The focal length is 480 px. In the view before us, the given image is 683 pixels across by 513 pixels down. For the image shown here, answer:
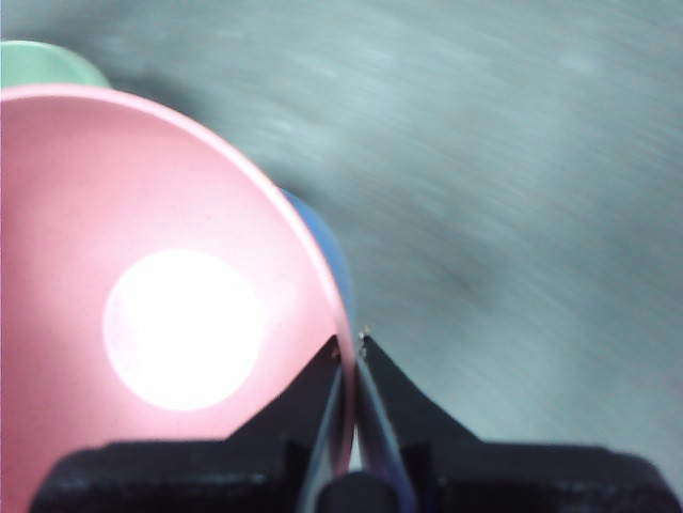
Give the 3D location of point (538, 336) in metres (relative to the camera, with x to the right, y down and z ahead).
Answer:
(0.122, 0.052, 0.312)

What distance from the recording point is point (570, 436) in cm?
30.1

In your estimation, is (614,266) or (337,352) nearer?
(337,352)

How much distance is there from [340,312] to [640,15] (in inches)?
14.78

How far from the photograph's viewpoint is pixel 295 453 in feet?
0.210

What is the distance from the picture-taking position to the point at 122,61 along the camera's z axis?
1.182 feet

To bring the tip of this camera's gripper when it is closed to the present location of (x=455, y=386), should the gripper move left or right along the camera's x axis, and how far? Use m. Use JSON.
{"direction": "right", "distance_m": 0.066}

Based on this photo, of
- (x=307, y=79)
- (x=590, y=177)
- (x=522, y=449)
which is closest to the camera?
(x=522, y=449)

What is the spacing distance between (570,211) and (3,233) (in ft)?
1.026

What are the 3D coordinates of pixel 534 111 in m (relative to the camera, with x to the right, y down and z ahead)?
(0.130, -0.101, 0.342)

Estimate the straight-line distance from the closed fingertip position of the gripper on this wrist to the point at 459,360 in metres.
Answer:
0.204

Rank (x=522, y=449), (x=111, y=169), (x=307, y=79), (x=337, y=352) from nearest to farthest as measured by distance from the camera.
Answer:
(x=522, y=449), (x=337, y=352), (x=111, y=169), (x=307, y=79)

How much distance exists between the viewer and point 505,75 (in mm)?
348

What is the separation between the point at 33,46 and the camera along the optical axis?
0.299 meters

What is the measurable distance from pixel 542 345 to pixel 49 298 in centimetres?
27.3

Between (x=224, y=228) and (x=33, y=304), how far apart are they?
70mm

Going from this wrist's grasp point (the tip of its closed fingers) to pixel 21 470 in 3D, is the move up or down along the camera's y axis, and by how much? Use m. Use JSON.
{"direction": "down", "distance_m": 0.039}

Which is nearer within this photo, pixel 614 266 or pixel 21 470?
pixel 21 470

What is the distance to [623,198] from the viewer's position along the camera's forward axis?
1.074 feet

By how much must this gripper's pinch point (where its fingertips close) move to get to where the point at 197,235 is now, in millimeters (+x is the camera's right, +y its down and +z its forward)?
(-56, -37, 50)

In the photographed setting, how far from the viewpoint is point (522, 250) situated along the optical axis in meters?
0.323

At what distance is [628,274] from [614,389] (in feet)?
0.246

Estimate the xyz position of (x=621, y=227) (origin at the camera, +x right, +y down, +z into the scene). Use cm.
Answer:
(18.2, -1.9, 32.4)

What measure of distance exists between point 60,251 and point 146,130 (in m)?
0.061

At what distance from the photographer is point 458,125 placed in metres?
0.342

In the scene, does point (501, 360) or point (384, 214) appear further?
point (384, 214)

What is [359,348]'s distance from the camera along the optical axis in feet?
0.415
